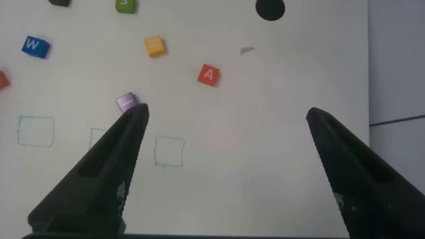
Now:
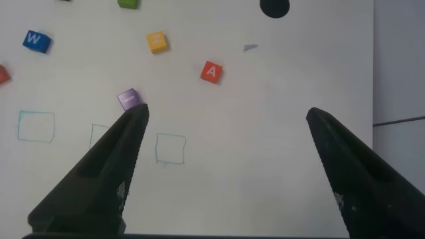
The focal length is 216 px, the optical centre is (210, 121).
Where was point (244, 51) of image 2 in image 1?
[241, 54]
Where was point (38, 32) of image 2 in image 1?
[37, 37]
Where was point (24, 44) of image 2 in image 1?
[23, 49]
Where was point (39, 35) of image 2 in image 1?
[38, 41]
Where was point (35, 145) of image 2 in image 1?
[35, 149]
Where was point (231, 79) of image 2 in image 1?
[228, 81]
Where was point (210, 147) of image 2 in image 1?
[208, 149]
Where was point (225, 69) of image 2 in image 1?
[222, 71]
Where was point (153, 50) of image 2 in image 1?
[151, 54]
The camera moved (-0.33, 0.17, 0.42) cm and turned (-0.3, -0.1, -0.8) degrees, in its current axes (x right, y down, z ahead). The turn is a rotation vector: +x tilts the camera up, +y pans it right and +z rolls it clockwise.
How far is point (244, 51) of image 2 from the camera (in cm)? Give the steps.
Same point in image 1: (241, 54)
Lens distortion: small
Corrected for the turn = (241, 54) rotated by (0.3, 0.1, 0.8) degrees = (242, 53)
Parallax in x = 242 − 244 = -2 px, too small to triangulate
Estimated depth ≈ 39.9 cm
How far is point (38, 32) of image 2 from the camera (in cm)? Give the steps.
Same point in image 1: (37, 37)
Lens distortion: small
Corrected for the turn = (37, 37) rotated by (0.3, 0.1, 0.8) degrees = (38, 33)
Parallax in y = 33 − 32 = 1 px, too small to triangulate
Estimated depth ≈ 38.1 cm
